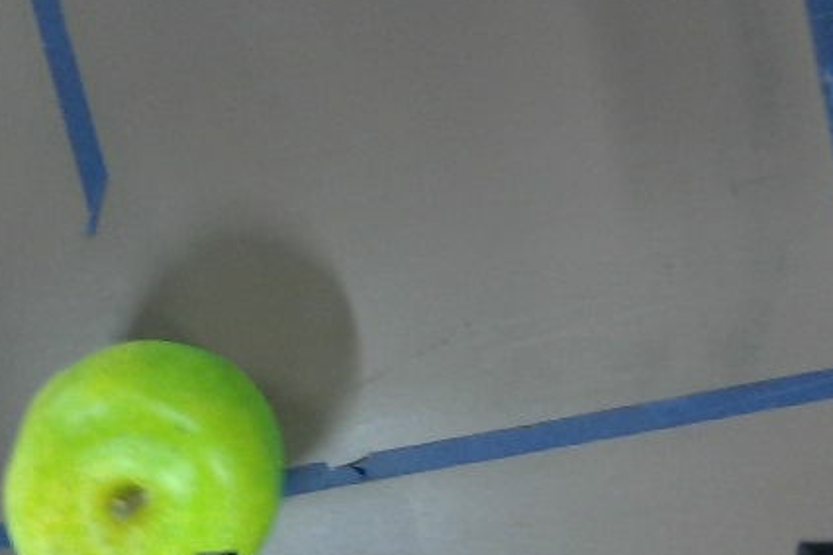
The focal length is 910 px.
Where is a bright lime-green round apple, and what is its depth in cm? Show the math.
Position in the image: (147, 465)
Opposite edges: (17, 550), (266, 401)
Span in pixels = sqrt((266 - 17)^2 + (550 - 401)^2) = 290 px
Physical span: about 8.6 cm
Distance from the camera = focal length * physical span / span in pixels = 910 * 8.6 / 290 = 27.0 cm
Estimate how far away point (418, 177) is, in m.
0.297
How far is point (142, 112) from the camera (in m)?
0.304
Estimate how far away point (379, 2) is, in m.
0.290
